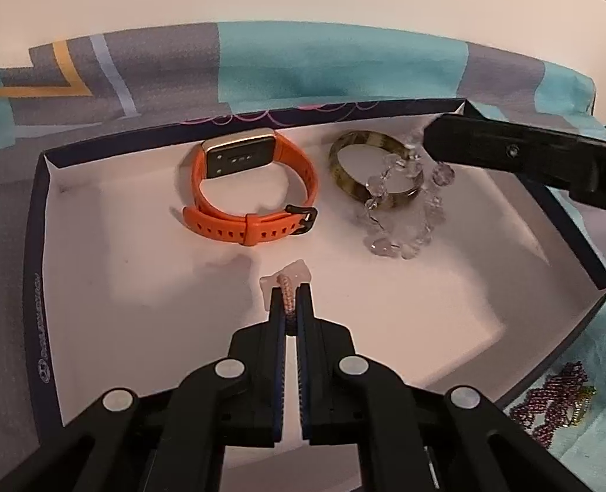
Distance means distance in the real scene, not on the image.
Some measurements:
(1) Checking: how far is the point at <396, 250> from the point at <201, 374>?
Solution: 13.6 cm.
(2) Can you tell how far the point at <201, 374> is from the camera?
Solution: 7.8 cm.
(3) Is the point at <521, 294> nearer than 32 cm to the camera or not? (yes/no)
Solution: Yes.
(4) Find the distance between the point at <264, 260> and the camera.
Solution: 17.0 cm.
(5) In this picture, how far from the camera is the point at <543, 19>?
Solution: 31.0 cm.
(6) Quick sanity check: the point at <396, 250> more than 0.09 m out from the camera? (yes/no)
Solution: Yes.
